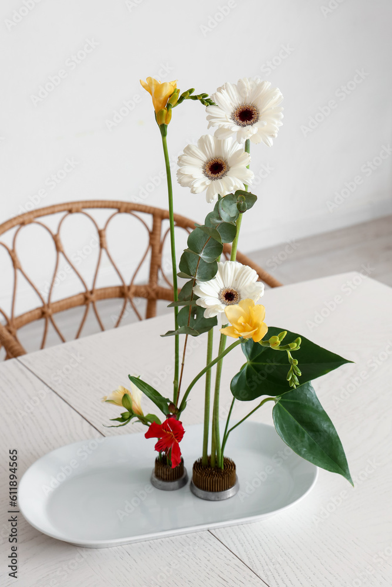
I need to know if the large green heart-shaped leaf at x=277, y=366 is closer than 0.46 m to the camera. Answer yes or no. No.
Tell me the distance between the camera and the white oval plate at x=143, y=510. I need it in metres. Roughly 1.182 m.
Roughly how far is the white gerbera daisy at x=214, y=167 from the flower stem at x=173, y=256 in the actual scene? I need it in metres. Roughly 0.108 m.
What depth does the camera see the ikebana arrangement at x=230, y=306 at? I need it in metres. Roughly 0.979 m.
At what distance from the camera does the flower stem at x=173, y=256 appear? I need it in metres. Roughly 1.034 m.
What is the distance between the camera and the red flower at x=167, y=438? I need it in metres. Roughly 1.084 m.
